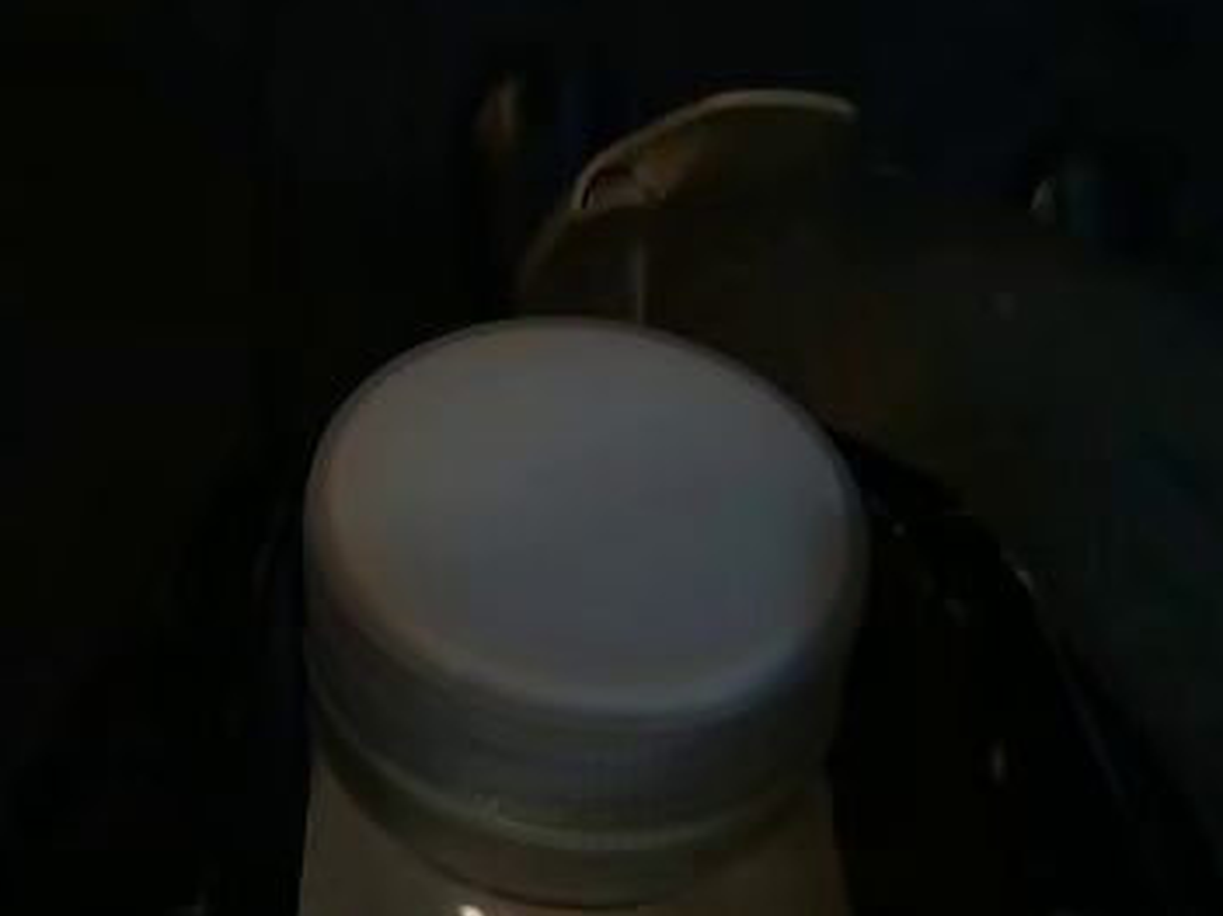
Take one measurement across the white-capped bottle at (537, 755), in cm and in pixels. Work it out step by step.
Physical size ≈ 3.0 cm
Opposite edges: (318, 748), (819, 764)
Apparent size = sqrt((819 - 318)^2 + (764 - 748)^2) = 501 px
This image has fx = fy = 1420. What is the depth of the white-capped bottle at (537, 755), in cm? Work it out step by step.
Depth = focal length * physical size / apparent size = 1420 * 3.0 / 501 = 8.5 cm
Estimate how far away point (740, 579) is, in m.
0.08
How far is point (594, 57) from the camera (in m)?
0.58
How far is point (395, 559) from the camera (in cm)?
8.3
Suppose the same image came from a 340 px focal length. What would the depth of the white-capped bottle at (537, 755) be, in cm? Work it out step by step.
Depth = focal length * physical size / apparent size = 340 * 3.0 / 501 = 2.0 cm
